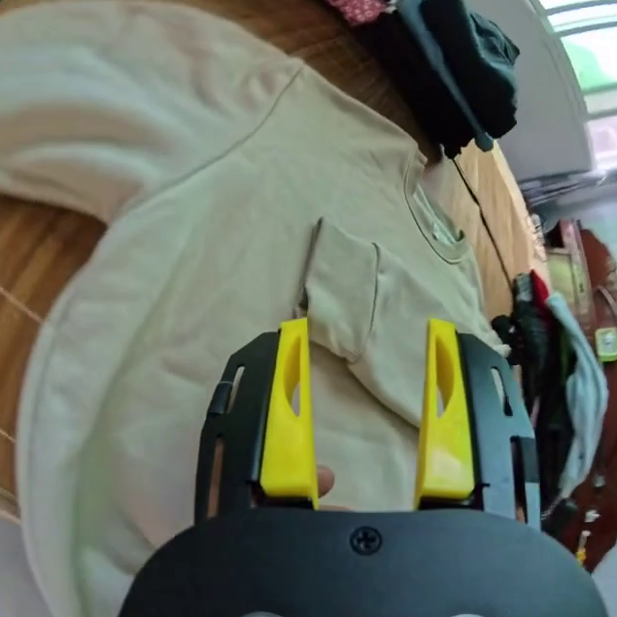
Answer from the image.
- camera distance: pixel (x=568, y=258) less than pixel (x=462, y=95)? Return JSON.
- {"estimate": false}
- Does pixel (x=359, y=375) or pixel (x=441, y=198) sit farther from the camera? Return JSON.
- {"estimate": "pixel (x=441, y=198)"}
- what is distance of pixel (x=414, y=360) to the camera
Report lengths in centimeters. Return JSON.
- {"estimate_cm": 33.9}
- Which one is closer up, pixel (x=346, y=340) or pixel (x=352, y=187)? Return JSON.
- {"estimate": "pixel (x=346, y=340)"}
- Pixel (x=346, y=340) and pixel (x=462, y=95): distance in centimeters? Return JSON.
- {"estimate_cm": 55.0}
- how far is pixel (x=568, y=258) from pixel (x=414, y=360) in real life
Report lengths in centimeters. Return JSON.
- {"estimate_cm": 220.5}
